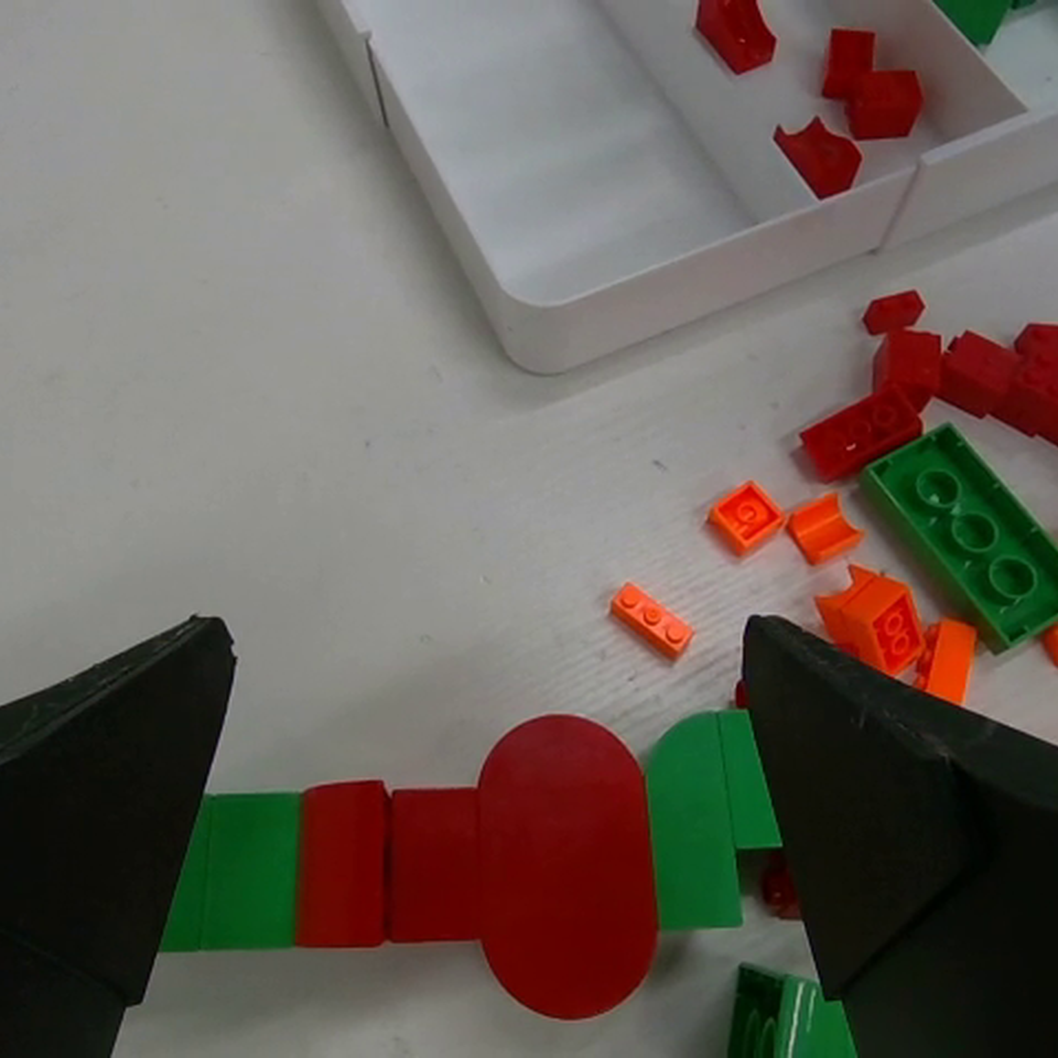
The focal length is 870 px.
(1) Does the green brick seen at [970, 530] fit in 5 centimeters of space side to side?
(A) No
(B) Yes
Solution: B
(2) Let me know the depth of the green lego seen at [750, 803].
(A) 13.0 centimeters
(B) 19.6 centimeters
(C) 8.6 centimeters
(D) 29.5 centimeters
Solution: B
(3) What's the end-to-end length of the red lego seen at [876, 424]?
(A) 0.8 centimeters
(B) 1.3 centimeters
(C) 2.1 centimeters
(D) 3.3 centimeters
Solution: D
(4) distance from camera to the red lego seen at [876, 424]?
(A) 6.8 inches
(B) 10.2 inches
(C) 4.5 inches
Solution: B
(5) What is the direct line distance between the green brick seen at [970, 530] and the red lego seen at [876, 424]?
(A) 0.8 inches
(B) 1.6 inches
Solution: B
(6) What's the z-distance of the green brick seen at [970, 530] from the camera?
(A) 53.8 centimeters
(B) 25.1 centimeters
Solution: B
